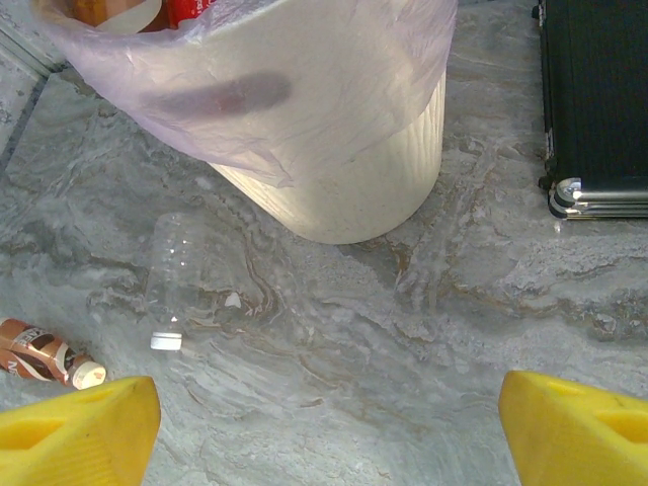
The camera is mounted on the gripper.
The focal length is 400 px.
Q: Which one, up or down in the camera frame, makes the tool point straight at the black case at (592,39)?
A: Up, in its own frame.
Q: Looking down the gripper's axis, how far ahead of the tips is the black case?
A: 34.8 centimeters from the fingertips.
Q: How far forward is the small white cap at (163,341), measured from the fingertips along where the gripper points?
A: 28.0 centimeters or so.
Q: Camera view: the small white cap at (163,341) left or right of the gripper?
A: Going by the photo, left.
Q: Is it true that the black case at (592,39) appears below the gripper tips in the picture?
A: No.
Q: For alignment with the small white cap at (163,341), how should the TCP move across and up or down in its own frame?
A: Move the gripper 18.0 centimeters to the left and 21.3 centimeters down.
